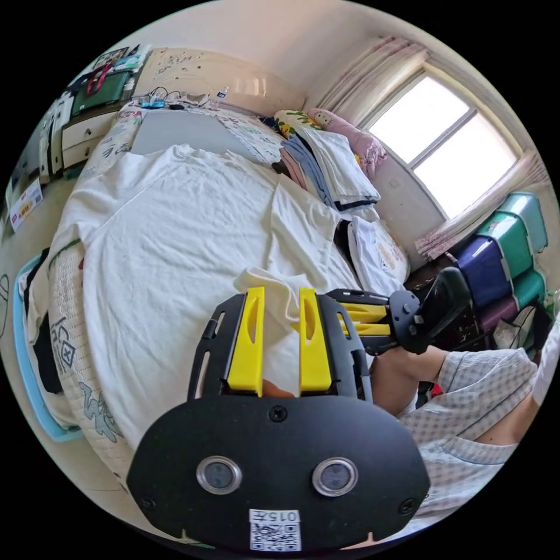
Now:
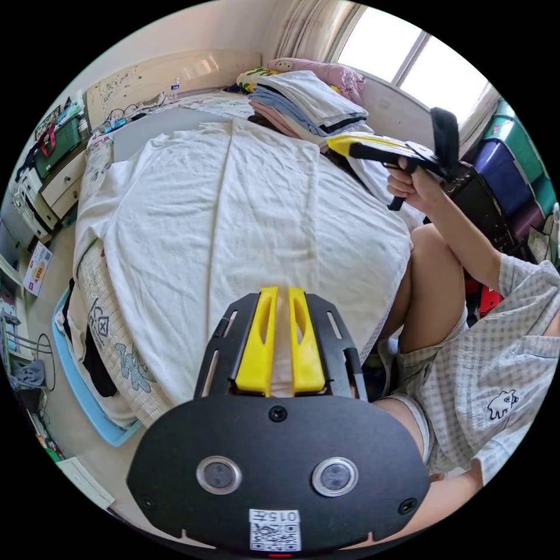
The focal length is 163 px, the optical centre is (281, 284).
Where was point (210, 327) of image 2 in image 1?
hidden
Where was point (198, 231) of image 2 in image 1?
[192, 296]
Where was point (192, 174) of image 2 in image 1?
[200, 214]
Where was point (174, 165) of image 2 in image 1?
[186, 192]
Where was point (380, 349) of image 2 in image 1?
hidden
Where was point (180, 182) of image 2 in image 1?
[186, 220]
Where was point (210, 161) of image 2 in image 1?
[223, 205]
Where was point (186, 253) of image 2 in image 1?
[173, 320]
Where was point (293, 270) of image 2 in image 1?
[277, 367]
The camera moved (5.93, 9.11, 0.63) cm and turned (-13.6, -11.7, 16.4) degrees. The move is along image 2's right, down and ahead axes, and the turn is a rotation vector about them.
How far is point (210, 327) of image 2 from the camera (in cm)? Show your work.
Same point in image 1: hidden, so can't triangulate
Depth ~ 21.2 cm
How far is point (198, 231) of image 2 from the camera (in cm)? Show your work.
Same point in image 1: (192, 296)
Lens distortion: too large to triangulate
Depth ~ 26.9 cm
